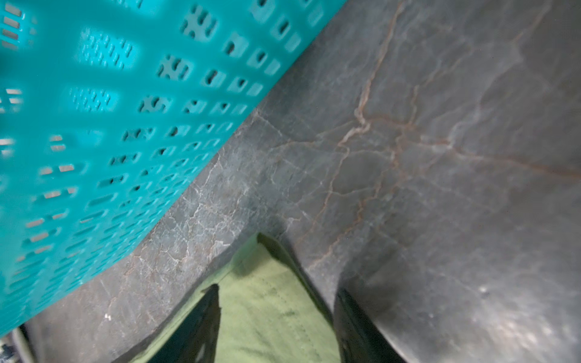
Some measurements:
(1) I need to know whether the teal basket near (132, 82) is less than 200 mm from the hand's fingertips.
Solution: yes
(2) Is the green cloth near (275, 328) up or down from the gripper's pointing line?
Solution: down
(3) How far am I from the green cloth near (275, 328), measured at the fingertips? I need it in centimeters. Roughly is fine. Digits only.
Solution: 3
